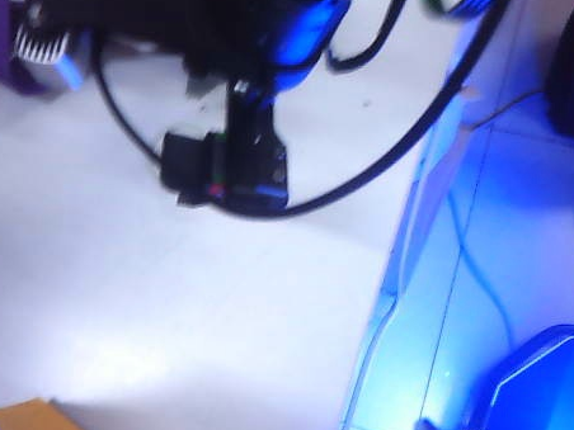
### Length of the straight line joining pixel (169, 390) and pixel (254, 264)?
A) 5.8 cm
B) 3.7 cm
C) 14.0 cm
D) 9.0 cm
D)

### Length of the straight line joining pixel (459, 218) and pixel (40, 381)?
A) 130.6 cm
B) 89.1 cm
B)

### Length of the straight line joining pixel (514, 373) and pixel (221, 293)?
A) 73.4 cm
B) 137.7 cm
A)

